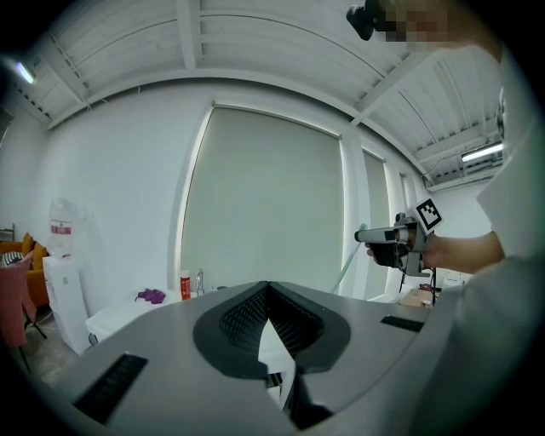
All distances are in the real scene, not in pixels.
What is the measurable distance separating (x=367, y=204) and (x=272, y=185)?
1014 mm

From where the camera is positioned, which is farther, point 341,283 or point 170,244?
point 341,283

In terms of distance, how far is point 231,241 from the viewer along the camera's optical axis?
0.976 meters

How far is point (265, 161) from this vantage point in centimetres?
111.9

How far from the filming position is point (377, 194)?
1470 mm

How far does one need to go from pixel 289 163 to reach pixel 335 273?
1198 mm

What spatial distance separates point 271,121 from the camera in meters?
1.192

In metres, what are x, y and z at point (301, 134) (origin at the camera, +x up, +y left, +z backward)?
(0.930, -0.341, -1.264)

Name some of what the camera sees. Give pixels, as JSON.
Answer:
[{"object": "thin green stick", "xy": [344, 272]}]

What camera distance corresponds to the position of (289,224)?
1.108m

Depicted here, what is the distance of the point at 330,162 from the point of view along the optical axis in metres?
1.314

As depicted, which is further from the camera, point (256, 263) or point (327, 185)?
point (327, 185)

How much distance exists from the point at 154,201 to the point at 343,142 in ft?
6.564

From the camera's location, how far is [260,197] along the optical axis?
1070 mm

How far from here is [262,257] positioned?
3.349 ft

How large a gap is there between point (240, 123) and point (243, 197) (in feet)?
2.589

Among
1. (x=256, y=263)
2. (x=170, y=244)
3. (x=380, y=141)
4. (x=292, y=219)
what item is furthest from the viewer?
(x=380, y=141)

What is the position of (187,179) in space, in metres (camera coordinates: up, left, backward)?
(0.315, 0.670, -0.906)
